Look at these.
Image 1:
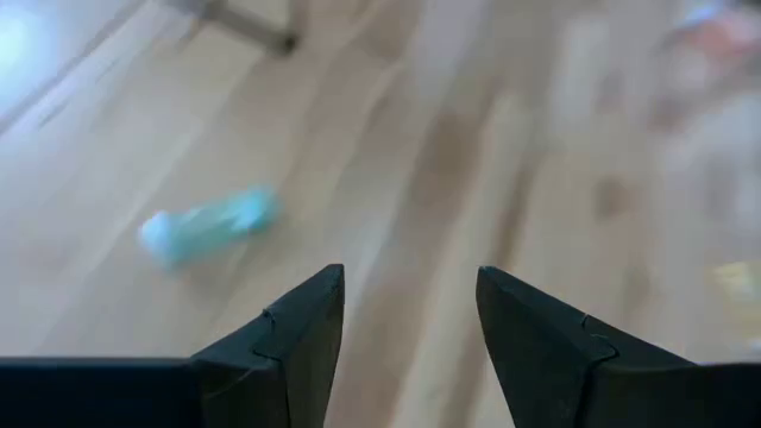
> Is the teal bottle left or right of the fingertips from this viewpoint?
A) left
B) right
A
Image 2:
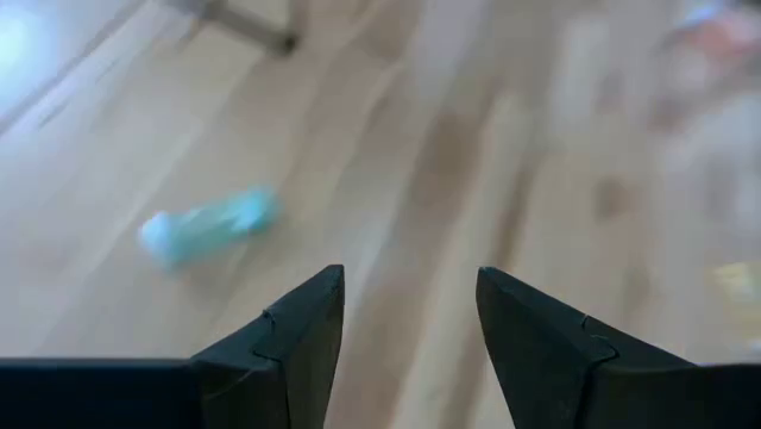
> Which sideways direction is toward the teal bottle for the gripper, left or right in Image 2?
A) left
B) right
A
